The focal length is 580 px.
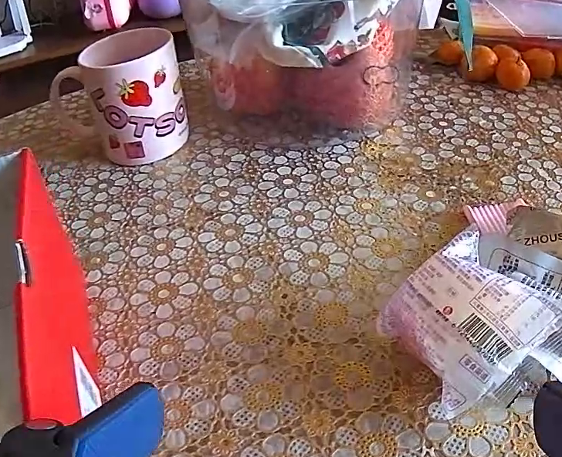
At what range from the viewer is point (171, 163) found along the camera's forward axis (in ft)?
1.53

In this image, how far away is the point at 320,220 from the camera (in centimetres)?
39.3

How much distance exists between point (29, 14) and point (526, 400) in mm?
1952

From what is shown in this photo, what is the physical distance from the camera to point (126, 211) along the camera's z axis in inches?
16.61

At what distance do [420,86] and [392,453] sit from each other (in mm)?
377

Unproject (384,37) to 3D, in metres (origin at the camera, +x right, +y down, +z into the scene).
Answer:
(0.080, -0.153, 0.441)

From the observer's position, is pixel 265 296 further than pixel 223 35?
No

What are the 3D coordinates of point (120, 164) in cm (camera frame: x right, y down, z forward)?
(-13.6, -5.3, 47.2)

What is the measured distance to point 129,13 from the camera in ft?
5.38

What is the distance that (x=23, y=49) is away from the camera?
5.461ft

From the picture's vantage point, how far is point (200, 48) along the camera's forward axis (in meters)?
0.45

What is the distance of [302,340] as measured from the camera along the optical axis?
0.32 metres

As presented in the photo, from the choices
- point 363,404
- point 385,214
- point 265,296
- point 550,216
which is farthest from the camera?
point 385,214

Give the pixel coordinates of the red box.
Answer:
(52,291)

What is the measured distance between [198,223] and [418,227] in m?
0.15

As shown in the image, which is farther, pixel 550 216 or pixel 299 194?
pixel 299 194

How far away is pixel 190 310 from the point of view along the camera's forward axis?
34.2 cm

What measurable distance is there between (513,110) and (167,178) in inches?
12.18
